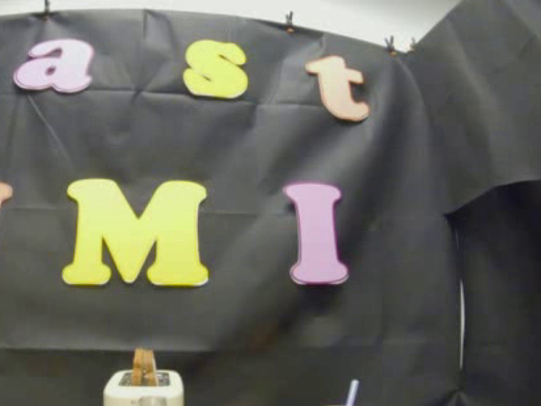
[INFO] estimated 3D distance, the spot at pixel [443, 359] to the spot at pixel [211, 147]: 0.89 m.
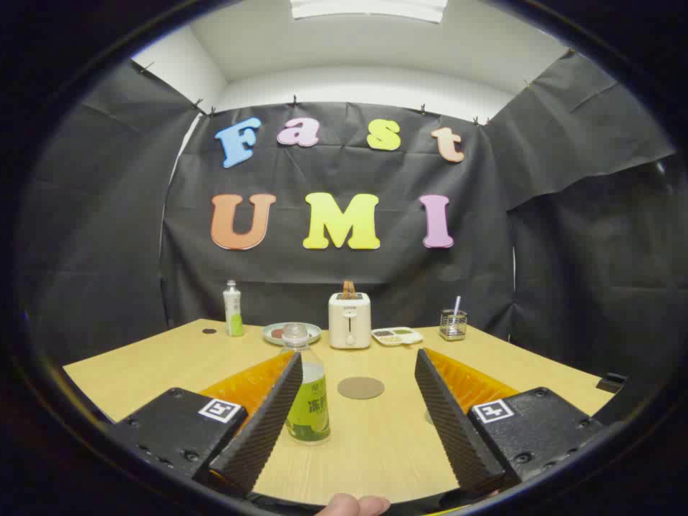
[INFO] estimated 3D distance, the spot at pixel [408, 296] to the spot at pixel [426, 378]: 0.89 m.
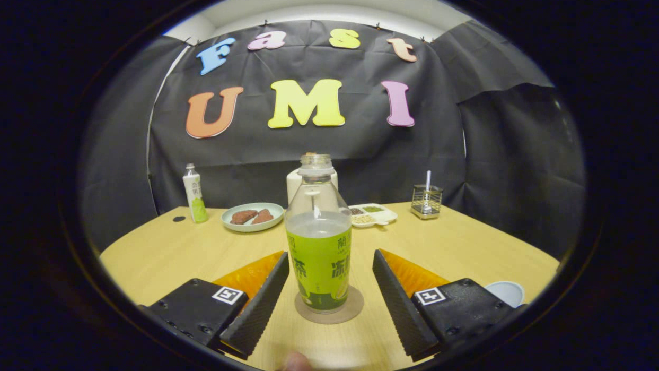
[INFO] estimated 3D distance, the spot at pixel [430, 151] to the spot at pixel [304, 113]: 0.64 m.
